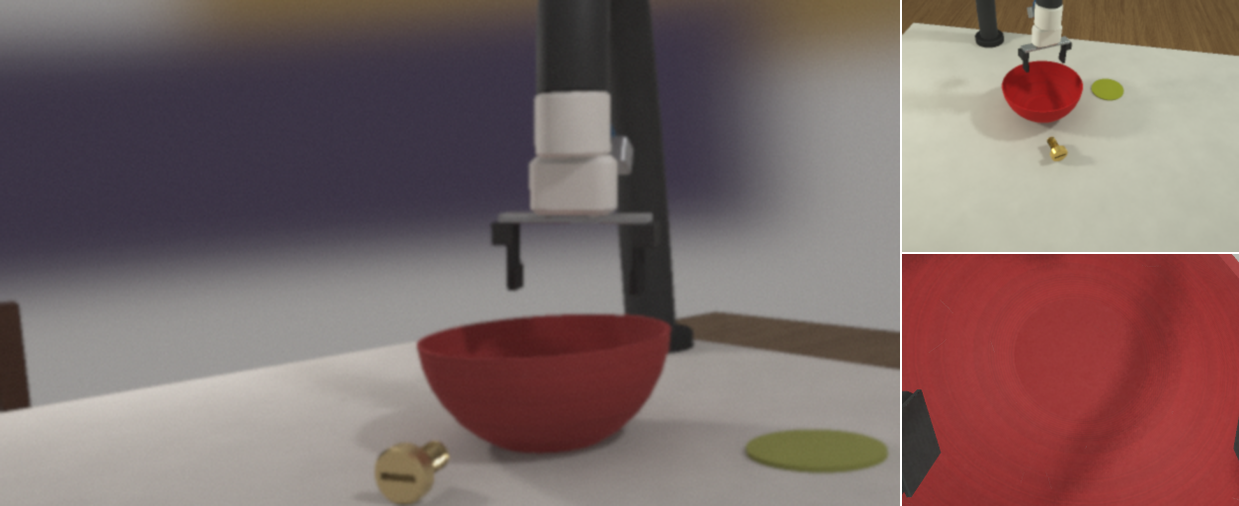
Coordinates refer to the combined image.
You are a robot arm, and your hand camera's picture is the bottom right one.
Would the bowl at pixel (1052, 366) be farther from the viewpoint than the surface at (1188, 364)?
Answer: Yes
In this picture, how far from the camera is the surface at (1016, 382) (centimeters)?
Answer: Looks like 22.8 centimeters.
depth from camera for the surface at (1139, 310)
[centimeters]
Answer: 19.1 centimeters.
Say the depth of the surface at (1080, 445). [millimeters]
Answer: Looks like 235 millimeters.
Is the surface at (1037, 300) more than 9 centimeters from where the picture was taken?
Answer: Yes
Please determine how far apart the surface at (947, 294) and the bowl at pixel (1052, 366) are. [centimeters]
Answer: It's about 6.9 centimeters.
